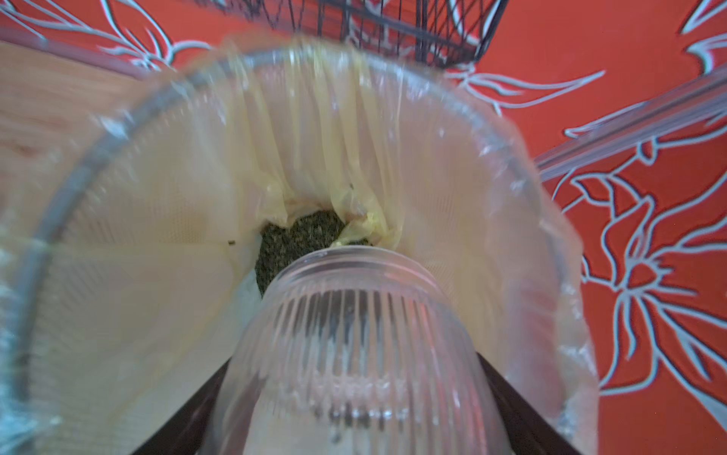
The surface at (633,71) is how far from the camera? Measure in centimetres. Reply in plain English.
The surface at (633,71) has a depth from the camera of 30.7 centimetres.

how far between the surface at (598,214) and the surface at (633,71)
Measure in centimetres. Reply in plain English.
The segment joining the surface at (598,214) and the surface at (633,71) has a length of 18.2 centimetres.

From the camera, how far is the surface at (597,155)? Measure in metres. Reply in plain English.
The depth of the surface at (597,155) is 0.404 metres.

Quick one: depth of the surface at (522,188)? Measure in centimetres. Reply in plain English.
The range from the camera to the surface at (522,188) is 12.9 centimetres.

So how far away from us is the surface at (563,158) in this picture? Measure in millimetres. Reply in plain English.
The camera sees the surface at (563,158) at a depth of 458 millimetres.

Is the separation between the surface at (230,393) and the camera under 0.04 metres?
no

